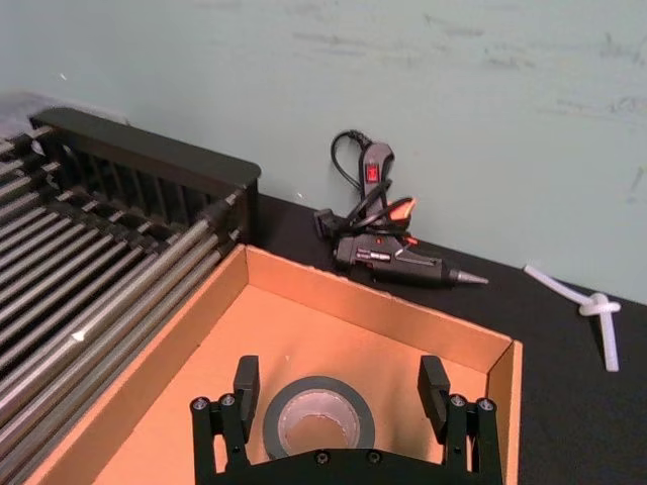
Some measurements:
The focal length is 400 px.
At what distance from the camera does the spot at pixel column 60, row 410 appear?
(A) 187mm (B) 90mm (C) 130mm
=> A
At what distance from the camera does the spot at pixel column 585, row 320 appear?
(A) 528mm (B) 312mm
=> B
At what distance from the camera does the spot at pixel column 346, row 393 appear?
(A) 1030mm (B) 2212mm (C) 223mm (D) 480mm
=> C
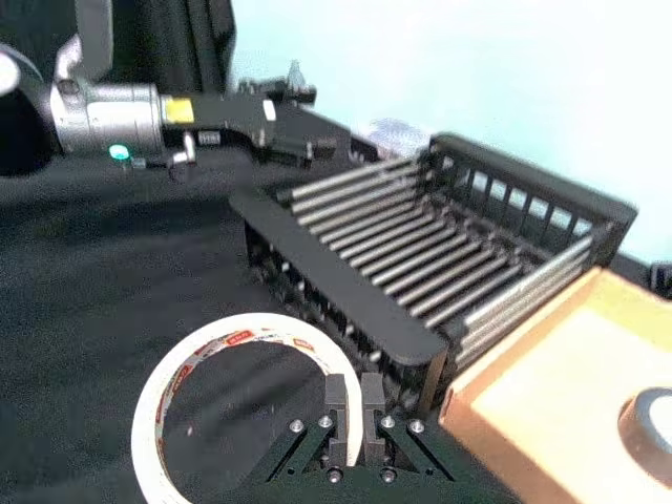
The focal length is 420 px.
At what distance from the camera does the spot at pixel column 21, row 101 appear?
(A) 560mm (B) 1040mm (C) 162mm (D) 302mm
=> D
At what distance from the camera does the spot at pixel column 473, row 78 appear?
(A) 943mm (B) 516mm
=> B
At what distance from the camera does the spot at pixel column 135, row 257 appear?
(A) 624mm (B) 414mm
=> B
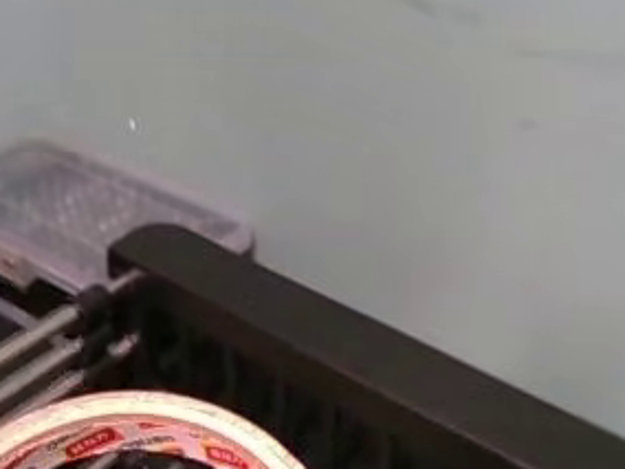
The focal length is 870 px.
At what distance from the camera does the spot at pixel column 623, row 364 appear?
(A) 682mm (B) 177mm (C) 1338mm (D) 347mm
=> D
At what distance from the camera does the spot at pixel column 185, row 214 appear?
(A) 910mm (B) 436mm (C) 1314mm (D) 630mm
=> B
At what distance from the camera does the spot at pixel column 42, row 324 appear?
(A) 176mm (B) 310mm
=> B
